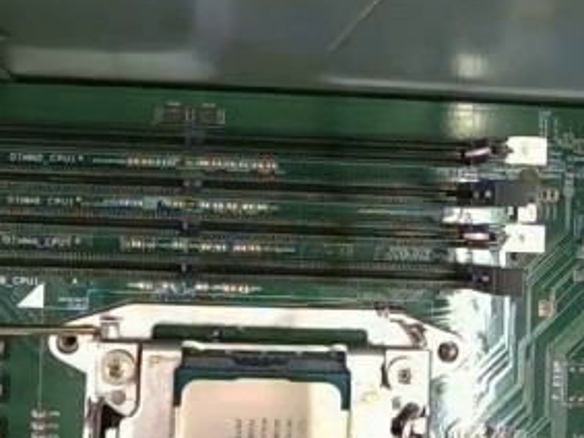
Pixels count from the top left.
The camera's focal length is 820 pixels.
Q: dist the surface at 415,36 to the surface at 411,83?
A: Just about 4.9 cm.
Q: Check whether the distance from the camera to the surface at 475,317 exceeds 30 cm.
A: No.
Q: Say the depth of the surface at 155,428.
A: I'd say 19.2 cm.
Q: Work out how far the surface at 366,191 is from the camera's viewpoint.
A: Its depth is about 20.5 cm.
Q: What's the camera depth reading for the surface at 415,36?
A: Depth: 15.3 cm.
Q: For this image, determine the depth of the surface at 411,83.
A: 20.2 cm, roughly.
